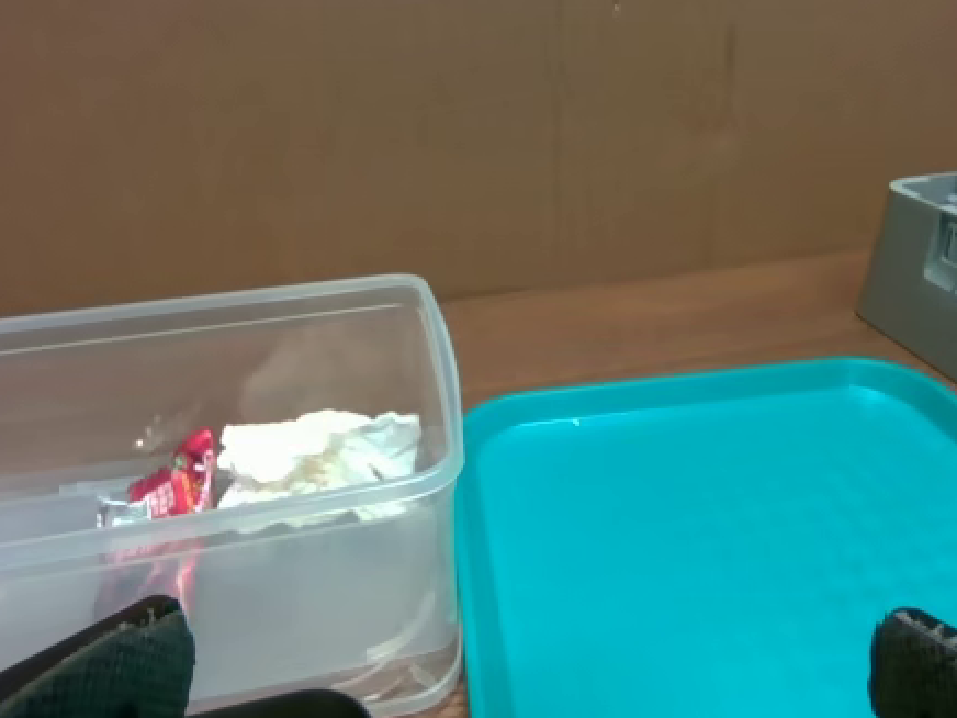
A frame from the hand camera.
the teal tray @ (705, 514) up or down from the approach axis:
down
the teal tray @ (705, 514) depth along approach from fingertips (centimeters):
22.7
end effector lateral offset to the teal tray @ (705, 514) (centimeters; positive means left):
-8.7
